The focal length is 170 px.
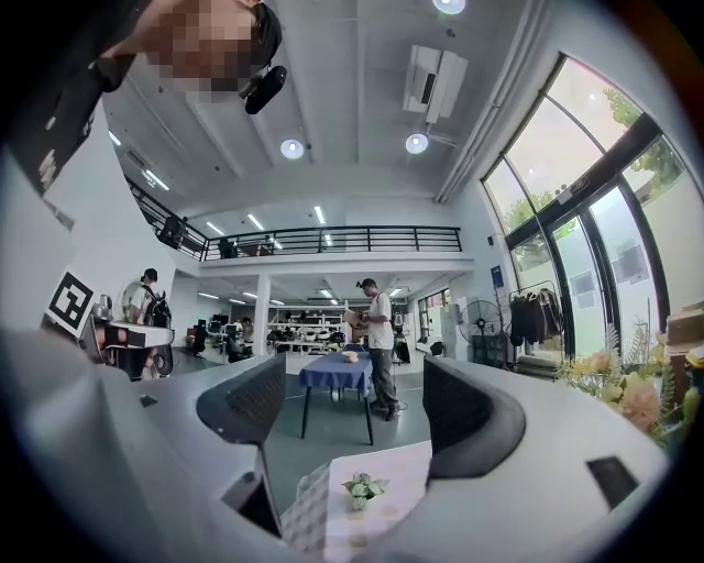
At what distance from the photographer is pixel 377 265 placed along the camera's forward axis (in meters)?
3.670

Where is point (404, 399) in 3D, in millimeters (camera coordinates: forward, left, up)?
(2093, -783, -1838)

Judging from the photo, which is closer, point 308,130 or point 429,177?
point 308,130

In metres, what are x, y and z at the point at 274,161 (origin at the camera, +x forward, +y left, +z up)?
(4.425, 2.494, 3.742)

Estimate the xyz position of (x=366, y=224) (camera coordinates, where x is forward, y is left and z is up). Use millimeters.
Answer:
(4413, -408, 1431)

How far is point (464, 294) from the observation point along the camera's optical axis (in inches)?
155.12

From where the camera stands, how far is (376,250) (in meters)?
4.169

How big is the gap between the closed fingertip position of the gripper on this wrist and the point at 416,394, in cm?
297.9

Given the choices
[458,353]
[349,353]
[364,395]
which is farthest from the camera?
[458,353]

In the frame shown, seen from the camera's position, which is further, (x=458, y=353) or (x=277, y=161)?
(x=277, y=161)

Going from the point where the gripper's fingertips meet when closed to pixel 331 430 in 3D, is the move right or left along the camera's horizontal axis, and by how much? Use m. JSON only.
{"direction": "left", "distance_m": 0.214}

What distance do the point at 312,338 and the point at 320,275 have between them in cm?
143.8

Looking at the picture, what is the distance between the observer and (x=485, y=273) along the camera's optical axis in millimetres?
3172

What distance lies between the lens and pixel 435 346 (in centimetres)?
412.6

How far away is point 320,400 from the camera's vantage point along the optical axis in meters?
2.146

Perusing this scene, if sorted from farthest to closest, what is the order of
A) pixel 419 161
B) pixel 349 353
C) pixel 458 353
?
1. pixel 419 161
2. pixel 458 353
3. pixel 349 353

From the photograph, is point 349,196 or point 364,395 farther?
point 349,196

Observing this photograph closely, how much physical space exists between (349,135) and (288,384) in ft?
19.993

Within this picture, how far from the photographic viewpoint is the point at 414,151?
3.114 meters

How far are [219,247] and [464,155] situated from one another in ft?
23.399

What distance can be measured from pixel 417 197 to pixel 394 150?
5.059 ft

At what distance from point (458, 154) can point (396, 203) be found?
2.170 meters

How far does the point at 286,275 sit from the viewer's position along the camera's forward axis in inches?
148.56

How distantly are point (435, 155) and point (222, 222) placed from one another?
8501 mm

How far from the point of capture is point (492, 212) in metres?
2.942

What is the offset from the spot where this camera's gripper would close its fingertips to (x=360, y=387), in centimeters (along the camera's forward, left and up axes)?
(119.0, -8.0, -91.7)

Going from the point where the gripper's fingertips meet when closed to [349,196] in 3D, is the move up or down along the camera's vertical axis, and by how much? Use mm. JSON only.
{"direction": "up", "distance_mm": 2380}
